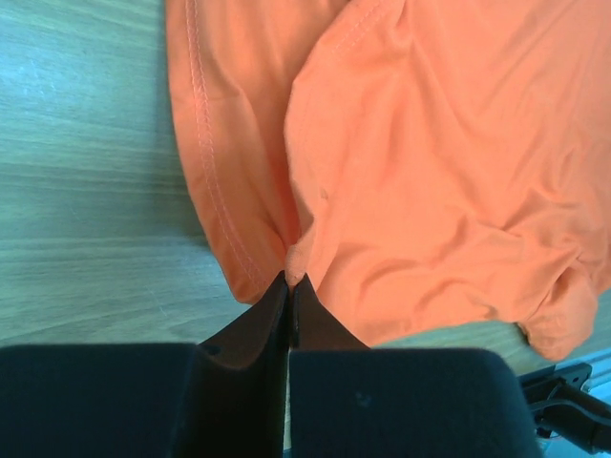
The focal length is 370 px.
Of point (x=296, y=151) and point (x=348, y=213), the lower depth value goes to point (x=296, y=151).
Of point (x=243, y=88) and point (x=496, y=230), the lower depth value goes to point (x=243, y=88).
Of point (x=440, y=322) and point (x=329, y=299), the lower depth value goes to point (x=329, y=299).
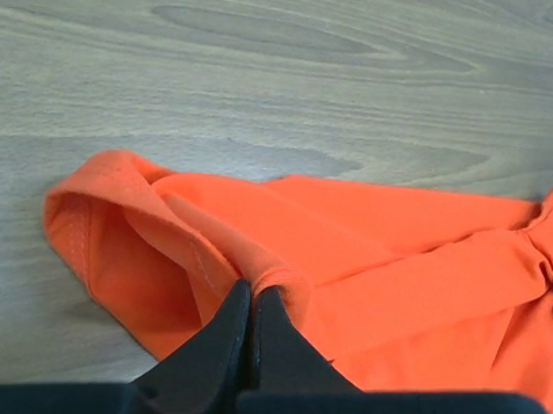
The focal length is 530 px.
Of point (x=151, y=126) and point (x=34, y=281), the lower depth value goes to point (x=34, y=281).
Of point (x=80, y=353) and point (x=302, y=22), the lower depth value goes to point (x=80, y=353).
